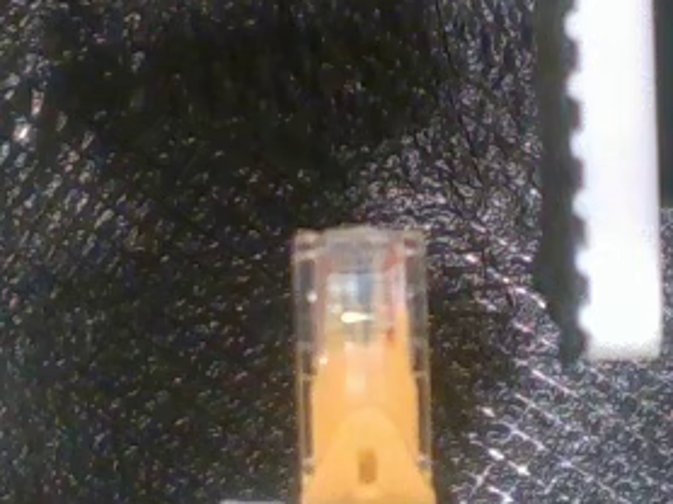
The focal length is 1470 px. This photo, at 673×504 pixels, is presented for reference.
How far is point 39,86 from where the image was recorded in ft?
1.469

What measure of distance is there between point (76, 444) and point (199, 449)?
0.036 meters

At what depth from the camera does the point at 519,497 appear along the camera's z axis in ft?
1.424

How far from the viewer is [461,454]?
435mm

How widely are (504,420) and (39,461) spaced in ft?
0.450

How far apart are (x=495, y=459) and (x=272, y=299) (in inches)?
3.19

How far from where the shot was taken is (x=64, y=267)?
1.454 ft

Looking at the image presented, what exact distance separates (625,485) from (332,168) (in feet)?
0.419

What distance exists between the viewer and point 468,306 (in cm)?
43.8

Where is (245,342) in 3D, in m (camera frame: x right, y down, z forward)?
(-0.027, 0.027, 0.439)

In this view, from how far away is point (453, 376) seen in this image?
0.437 metres

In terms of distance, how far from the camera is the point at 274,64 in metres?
0.446

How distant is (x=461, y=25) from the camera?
0.444 meters

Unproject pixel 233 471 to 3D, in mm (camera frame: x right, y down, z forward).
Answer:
(-30, 64, 436)

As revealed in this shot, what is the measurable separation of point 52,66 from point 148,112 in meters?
0.032

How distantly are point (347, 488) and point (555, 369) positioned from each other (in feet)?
1.014

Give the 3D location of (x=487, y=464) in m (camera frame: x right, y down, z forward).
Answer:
(0.045, 0.062, 0.435)

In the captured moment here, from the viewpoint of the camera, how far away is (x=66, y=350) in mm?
441
